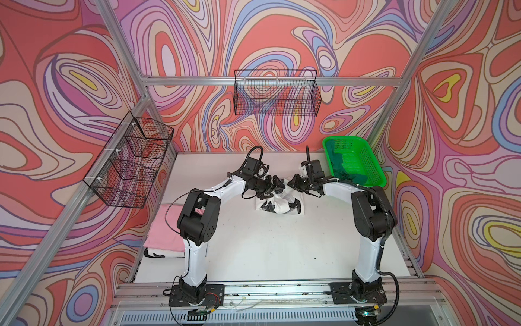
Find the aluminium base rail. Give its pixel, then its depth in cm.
(287, 297), 75.0 cm
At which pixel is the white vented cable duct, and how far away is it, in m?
(336, 316), 0.709 m
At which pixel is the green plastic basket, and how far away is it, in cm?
(358, 156), 121.1 cm
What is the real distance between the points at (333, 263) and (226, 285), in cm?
44.3
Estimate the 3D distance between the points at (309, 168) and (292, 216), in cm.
27.3
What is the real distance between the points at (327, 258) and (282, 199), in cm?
32.8
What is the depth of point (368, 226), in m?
0.534
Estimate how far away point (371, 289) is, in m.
0.654
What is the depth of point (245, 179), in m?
0.713
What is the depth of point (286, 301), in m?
0.734
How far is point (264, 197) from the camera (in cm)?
91.5
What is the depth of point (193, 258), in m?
0.582
